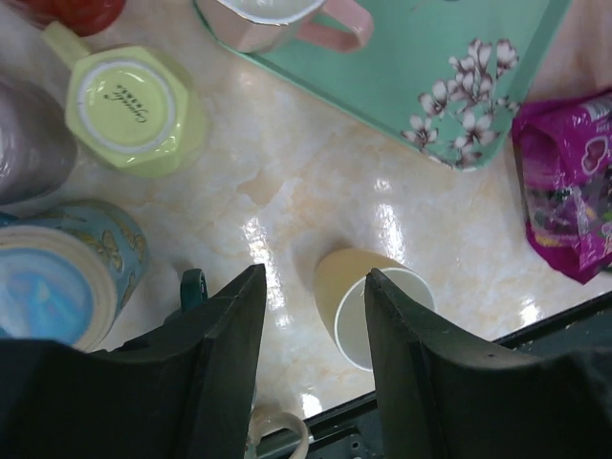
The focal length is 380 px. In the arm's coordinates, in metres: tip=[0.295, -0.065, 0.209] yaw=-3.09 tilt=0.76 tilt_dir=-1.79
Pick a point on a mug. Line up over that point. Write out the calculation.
Mug: pixel (340, 273)
Where the gripper would land: (262, 222)
Error right in the image ≈ 0.053 m
Error up in the image ≈ -0.035 m
Image right, in the arm's axes = (cos(yaw), sin(yaw)) = (cos(-3.09), sin(-3.09)) = (-0.999, -0.052)
Image up, in the arm's axes = (-sin(yaw), cos(yaw)) = (0.052, -0.999)
Move = error right × image right + error up × image up = 0.053 × (-0.999, -0.052) + (-0.035) × (0.052, -0.999) = (-0.055, 0.032) m
Target = tip + move = (0.295, -0.065) + (-0.055, 0.032) = (0.240, -0.033) m
Distance to move = √((-0.055)² + 0.032²) = 0.064 m
Lined up before moving (within 0.02 m)? 0.064 ≥ 0.02, so no
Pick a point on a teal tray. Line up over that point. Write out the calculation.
Teal tray: pixel (441, 78)
Where the gripper would land: (262, 222)
Error right in the image ≈ 0.168 m
Error up in the image ≈ 0.129 m
Image right, in the arm's axes = (cos(yaw), sin(yaw)) = (cos(-3.09), sin(-3.09)) = (-0.999, -0.052)
Image up, in the arm's axes = (-sin(yaw), cos(yaw)) = (0.052, -0.999)
Move = error right × image right + error up × image up = 0.168 × (-0.999, -0.052) + 0.129 × (0.052, -0.999) = (-0.161, -0.138) m
Target = tip + move = (0.295, -0.065) + (-0.161, -0.138) = (0.134, -0.203) m
Distance to move = √((-0.161)² + (-0.138)²) = 0.212 m
Lined up before moving (within 0.02 m)? 0.212 ≥ 0.02, so no
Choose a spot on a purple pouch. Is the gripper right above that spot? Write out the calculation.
Purple pouch: pixel (561, 138)
Where the gripper would land: (262, 222)
Error right in the image ≈ 0.251 m
Error up in the image ≈ 0.071 m
Image right, in the arm's axes = (cos(yaw), sin(yaw)) = (cos(-3.09), sin(-3.09)) = (-0.999, -0.052)
Image up, in the arm's axes = (-sin(yaw), cos(yaw)) = (0.052, -0.999)
Move = error right × image right + error up × image up = 0.251 × (-0.999, -0.052) + 0.071 × (0.052, -0.999) = (-0.247, -0.084) m
Target = tip + move = (0.295, -0.065) + (-0.247, -0.084) = (0.048, -0.149) m
Distance to move = √((-0.247)² + (-0.084)²) = 0.261 m
Lined up (within 0.02 m)? 0.261 ≥ 0.02, so no
